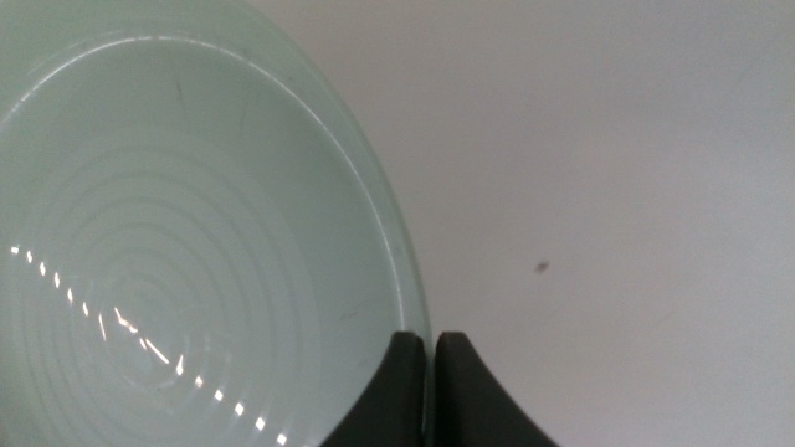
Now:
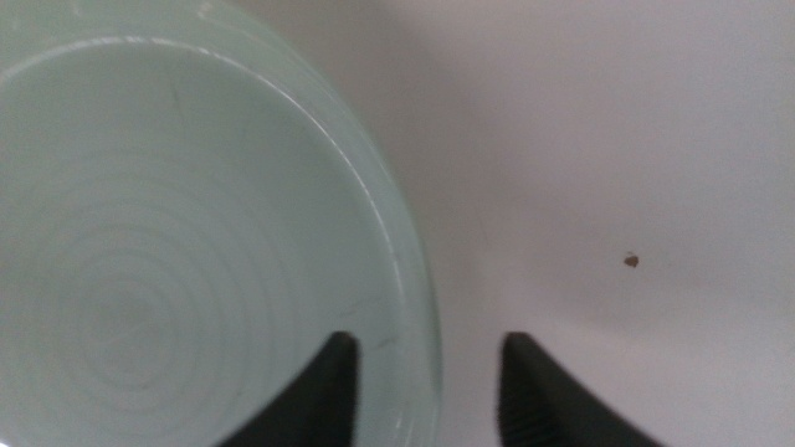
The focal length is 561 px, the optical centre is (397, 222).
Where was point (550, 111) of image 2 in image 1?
[507, 144]
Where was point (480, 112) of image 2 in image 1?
[455, 145]
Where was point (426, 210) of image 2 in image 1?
[415, 220]
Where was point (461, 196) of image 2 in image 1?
[441, 209]
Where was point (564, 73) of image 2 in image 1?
[517, 116]
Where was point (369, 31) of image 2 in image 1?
[371, 83]
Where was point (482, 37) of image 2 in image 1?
[456, 89]
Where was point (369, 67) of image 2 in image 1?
[371, 111]
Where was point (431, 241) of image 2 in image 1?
[419, 243]
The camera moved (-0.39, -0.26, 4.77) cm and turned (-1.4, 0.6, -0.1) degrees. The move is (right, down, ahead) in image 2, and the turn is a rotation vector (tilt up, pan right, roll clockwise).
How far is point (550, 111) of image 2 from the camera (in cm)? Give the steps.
Same point in image 1: (507, 144)
Lens distortion: small
Without the rotation = (507, 144) rotated by (1.4, -0.6, 0.1) degrees = (501, 130)
Shift in x = 501 − 550 = -49 px
Pixels from centre = 501 − 397 = 104 px
Depth = (focal length × move right − pixels from centre × move ahead) ÷ shift = (561 × (-0.39) − 104 × 4.77) ÷ (-49) = (-218.79 − 496.08) ÷ (-49) = -714.87 ÷ (-49) = 14.6 cm
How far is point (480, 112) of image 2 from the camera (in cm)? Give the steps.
Same point in image 1: (455, 145)
Lens distortion: small
Without the rotation = (455, 145) rotated by (1.4, -0.6, 0.1) degrees = (449, 131)
Shift in x = 449 − 480 = -31 px
Pixels from centre = 449 − 397 = 52 px
Depth = (focal length × move right − pixels from centre × move ahead) ÷ shift = (561 × (-0.39) − 52 × 4.77) ÷ (-31) = (-218.79 − 248.04) ÷ (-31) = -466.83 ÷ (-31) = 15.1 cm
